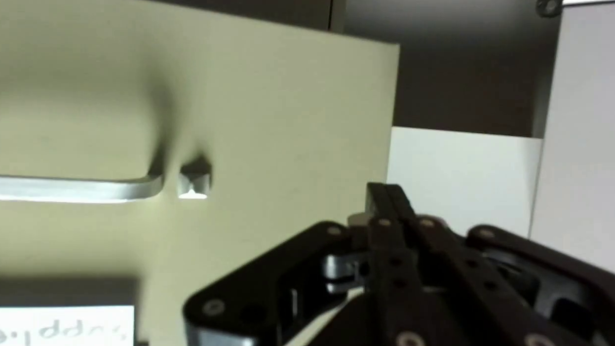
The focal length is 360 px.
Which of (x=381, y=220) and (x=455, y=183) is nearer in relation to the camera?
(x=381, y=220)

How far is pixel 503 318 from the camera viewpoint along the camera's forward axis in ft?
0.24

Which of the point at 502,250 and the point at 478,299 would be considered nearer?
the point at 478,299

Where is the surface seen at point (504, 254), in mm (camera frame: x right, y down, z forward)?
(60, 25, 110)

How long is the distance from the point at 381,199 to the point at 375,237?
0.04 meters

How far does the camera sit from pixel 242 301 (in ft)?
0.29

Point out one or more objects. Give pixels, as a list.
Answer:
- handle (77, 189)

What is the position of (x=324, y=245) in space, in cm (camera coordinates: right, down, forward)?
(0.5, 2.2, 11.2)

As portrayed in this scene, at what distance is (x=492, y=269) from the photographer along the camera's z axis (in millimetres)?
94

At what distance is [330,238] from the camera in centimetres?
11.5

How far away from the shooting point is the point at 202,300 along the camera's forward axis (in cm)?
8.9

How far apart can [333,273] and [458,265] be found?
0.04 meters

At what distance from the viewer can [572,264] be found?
0.338 ft

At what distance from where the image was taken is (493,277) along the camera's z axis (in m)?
0.09

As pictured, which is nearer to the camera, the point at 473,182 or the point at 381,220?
the point at 381,220

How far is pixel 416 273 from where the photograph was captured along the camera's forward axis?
93 millimetres

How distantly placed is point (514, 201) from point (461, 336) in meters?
0.83
